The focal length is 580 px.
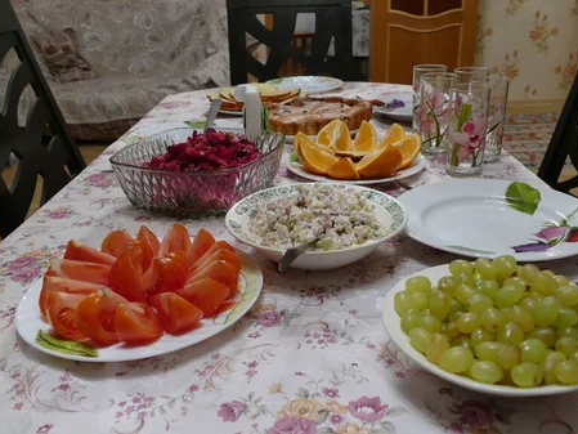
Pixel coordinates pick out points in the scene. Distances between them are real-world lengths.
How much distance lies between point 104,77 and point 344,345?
13.2 ft

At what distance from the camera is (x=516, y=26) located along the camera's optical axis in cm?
419

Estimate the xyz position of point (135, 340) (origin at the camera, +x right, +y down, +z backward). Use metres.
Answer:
(-0.15, 0.12, -0.57)

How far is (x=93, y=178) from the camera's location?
1.14 meters

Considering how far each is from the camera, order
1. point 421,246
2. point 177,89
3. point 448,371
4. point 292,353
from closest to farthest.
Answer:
1. point 448,371
2. point 292,353
3. point 421,246
4. point 177,89

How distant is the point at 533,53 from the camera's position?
14.0ft

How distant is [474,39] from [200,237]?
3898mm

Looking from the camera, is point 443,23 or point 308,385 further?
point 443,23

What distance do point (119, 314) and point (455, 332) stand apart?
0.31 meters

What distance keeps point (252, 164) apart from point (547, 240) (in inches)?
17.4

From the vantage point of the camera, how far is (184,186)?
90cm

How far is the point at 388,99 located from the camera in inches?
63.7

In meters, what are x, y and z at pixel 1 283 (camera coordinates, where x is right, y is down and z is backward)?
(-0.36, 0.08, -0.75)

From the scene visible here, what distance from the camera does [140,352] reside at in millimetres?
561

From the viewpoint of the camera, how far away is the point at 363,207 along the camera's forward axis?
2.67 ft

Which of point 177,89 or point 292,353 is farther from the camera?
point 177,89

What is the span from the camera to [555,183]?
138 cm

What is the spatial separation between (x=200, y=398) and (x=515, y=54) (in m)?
4.36

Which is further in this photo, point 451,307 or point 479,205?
point 479,205

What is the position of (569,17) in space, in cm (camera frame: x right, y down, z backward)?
(206, -146, -417)

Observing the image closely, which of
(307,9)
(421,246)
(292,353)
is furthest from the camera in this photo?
(307,9)

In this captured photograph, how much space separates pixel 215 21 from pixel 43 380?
3.77 m

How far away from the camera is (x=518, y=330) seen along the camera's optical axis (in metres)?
0.48
